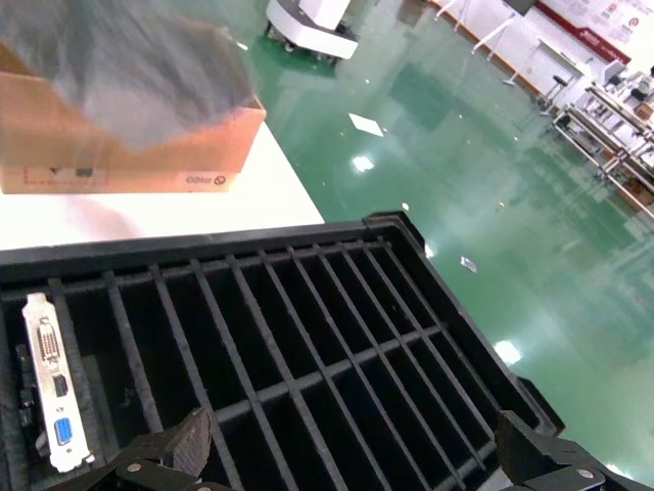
Determine whether the container located at (307, 339) is positioned farther from the camera than the box located at (123, 154).
no
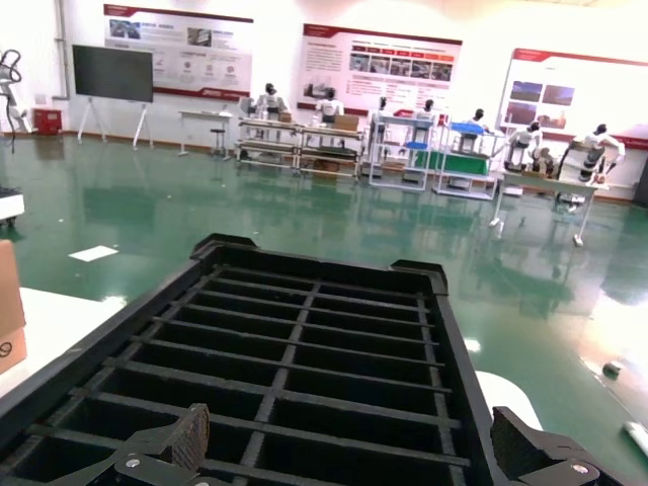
Determine whether the container located at (304, 354) is positioned farther from the camera than the spot at pixel (468, 250).
no
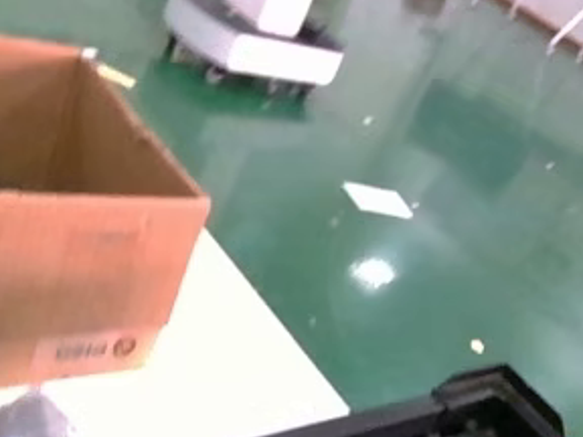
Determine whether the spot at pixel (531, 168) is positioned farther from the camera than the spot at pixel (197, 371).
yes
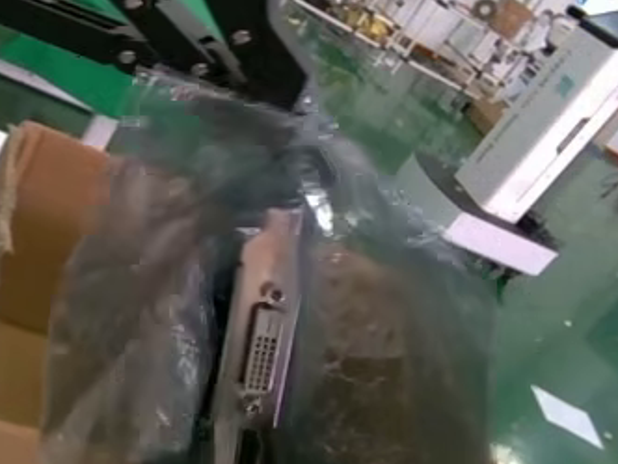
Determine whether the graphics card located at (255, 371) is positioned farther from the camera than the spot at pixel (473, 45).
no
